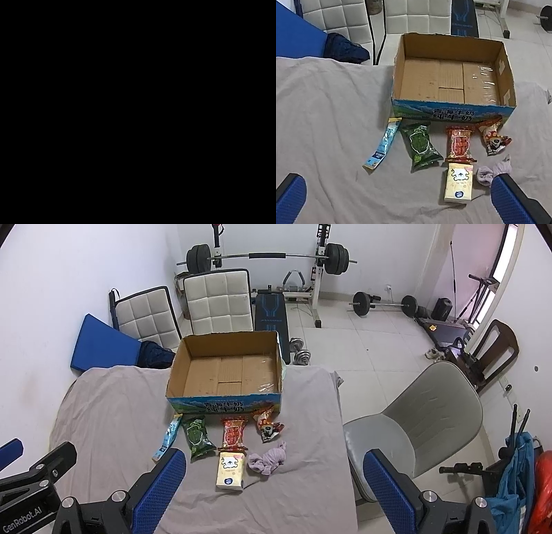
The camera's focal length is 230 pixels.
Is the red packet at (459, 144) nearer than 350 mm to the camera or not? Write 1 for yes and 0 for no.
0

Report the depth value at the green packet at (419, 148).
It's 555 mm away.

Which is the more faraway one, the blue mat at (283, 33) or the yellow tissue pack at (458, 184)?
Farther: the blue mat

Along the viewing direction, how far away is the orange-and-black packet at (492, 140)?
It's roughly 564 mm from the lens.

